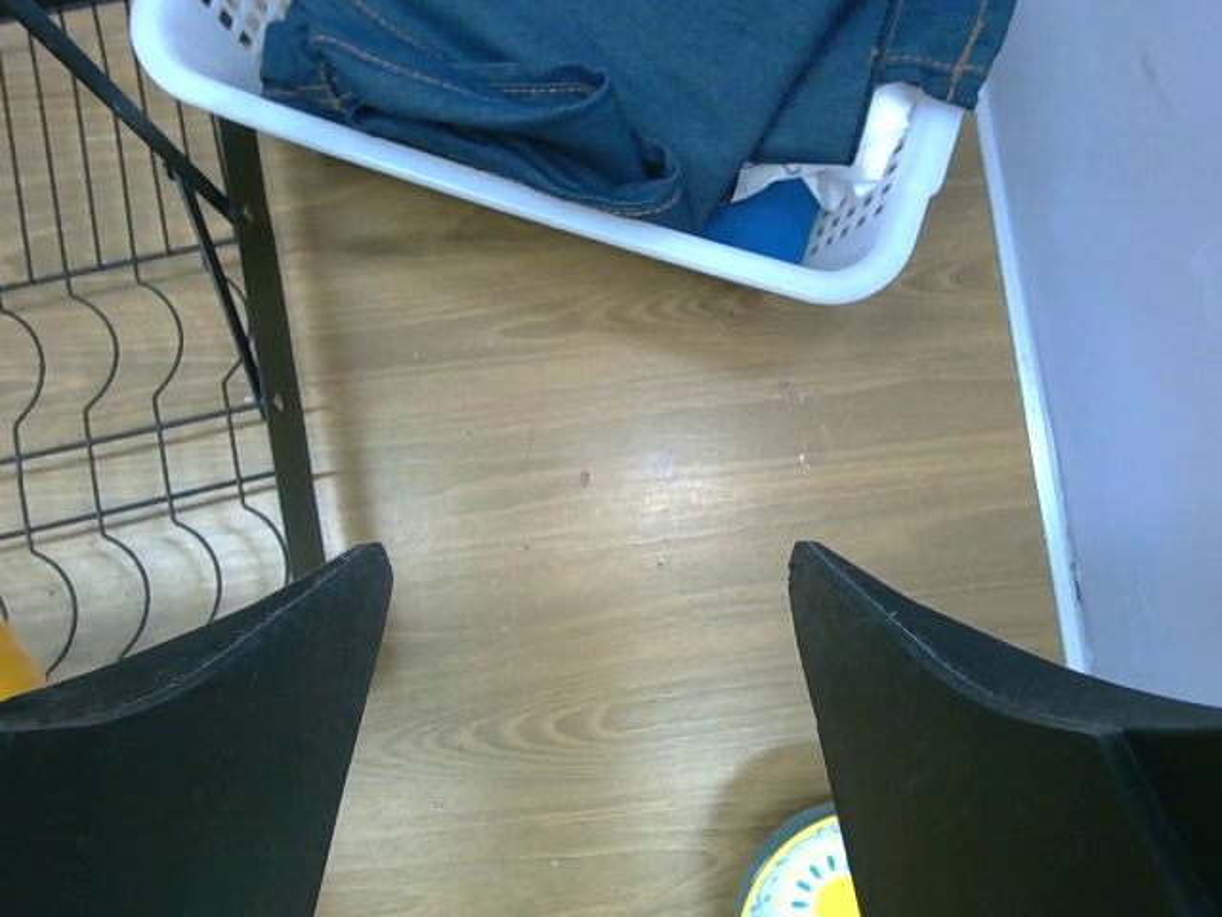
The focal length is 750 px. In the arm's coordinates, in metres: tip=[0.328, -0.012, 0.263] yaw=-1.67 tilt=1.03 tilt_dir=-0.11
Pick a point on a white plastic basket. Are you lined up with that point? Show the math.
White plastic basket: pixel (197, 46)
Going straight down, the gripper lands at: (598, 574)
Error right in the picture: about -0.177 m
Error up in the picture: about 0.233 m
Picture right, in the arm's axes = (cos(yaw), sin(yaw)) = (cos(-1.67), sin(-1.67)) = (-0.099, -0.995)
Picture up, in the arm's axes = (-sin(yaw), cos(yaw)) = (0.995, -0.099)
Move = error right * picture right + error up * picture up = -0.177 * (-0.099, -0.995) + 0.233 * (0.995, -0.099) = (0.249, 0.153) m
Target = tip + move = (0.328, -0.012) + (0.249, 0.153) = (0.577, 0.141) m
Length of the move = sqrt(0.249^2 + 0.153^2) = 0.292 m
Lined up (within 0.02 m)? 0.292 >= 0.02, so no
